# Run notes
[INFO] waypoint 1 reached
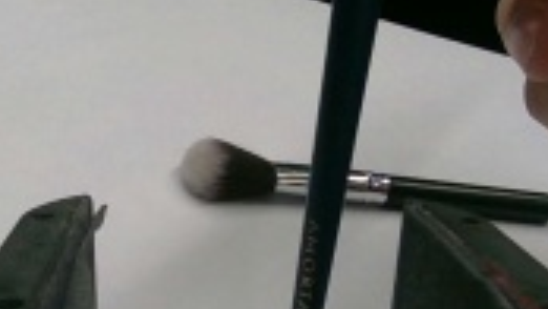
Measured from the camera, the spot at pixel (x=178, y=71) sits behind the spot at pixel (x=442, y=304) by 0.274 m.
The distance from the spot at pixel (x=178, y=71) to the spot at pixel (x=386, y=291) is 0.177 m.
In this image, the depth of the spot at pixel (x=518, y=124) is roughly 0.384 m.
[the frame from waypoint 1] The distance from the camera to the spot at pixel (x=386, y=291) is 0.240 m.
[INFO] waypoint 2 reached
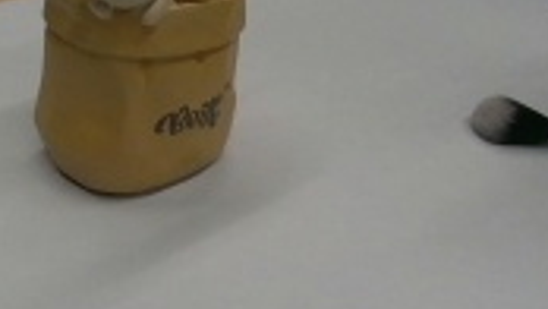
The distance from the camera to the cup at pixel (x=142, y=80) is 0.248 m.
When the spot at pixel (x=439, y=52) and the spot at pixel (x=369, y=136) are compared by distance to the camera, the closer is the spot at pixel (x=369, y=136).
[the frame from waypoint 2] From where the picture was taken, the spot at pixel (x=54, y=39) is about 0.255 m away.
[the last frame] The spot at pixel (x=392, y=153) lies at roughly 0.339 m from the camera.
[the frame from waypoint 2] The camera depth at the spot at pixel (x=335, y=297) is 0.244 m.
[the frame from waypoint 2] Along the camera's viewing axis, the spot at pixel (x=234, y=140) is 0.328 m out.
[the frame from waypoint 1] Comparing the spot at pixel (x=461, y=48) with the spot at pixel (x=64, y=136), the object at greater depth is the spot at pixel (x=461, y=48).
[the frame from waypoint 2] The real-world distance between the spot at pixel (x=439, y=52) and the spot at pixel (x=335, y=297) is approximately 0.257 m.
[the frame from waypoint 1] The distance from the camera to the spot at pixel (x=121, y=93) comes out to 0.330 m.
